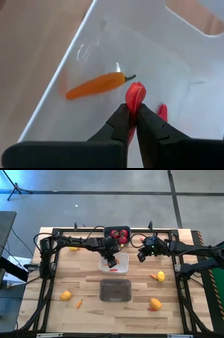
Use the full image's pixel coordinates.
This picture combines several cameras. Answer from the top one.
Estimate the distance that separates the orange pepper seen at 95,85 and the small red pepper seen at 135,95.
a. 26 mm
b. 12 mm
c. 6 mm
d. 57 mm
d
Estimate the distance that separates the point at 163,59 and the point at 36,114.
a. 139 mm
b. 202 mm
a
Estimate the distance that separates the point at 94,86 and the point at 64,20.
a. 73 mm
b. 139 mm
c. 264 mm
a
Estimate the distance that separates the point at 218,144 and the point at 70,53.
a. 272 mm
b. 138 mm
b
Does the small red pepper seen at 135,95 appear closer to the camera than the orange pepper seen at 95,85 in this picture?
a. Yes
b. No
a
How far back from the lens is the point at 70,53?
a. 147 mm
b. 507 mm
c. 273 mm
a
